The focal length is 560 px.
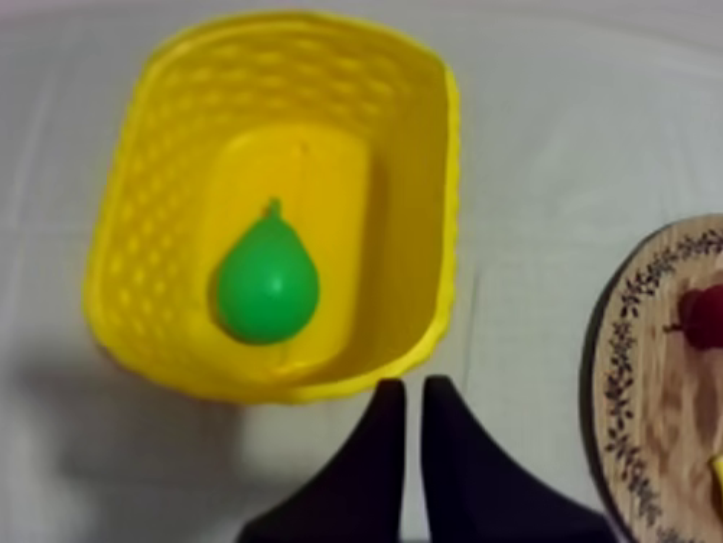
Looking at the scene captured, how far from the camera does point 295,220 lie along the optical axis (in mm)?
399

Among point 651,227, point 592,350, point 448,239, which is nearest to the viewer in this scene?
point 448,239

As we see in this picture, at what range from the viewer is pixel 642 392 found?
366 millimetres

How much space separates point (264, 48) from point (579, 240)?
0.28m

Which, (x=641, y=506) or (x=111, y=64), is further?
(x=111, y=64)

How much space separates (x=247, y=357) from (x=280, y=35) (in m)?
0.21

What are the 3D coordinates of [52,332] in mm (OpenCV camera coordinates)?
(-231, 45, 368)

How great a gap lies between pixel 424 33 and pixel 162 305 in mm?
330

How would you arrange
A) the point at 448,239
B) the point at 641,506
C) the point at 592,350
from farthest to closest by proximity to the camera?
1. the point at 592,350
2. the point at 641,506
3. the point at 448,239

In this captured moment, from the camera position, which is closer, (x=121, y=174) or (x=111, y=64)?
(x=121, y=174)

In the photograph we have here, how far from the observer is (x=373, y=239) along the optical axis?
395 millimetres

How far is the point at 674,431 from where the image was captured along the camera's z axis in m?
0.36

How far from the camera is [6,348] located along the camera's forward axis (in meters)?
0.36

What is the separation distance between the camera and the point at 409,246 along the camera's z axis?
33.3 centimetres

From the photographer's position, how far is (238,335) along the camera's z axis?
0.35 metres

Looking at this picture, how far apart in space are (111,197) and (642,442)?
382 millimetres

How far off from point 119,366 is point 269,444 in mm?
120

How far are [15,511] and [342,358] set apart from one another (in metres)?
0.27

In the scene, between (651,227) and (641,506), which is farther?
(651,227)

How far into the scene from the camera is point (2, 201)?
39.9 cm

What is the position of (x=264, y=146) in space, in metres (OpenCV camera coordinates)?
(-0.074, -0.095, 0.415)

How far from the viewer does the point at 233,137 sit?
40.9 cm

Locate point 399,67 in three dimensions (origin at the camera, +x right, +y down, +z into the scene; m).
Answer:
(0.023, -0.131, 0.342)
